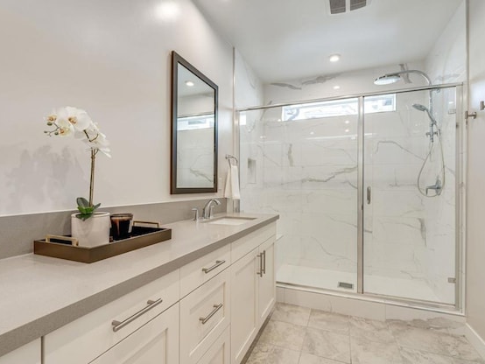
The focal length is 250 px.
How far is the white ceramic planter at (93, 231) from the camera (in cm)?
91.1
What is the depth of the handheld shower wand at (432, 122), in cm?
242.2
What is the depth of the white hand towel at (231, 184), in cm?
232.6
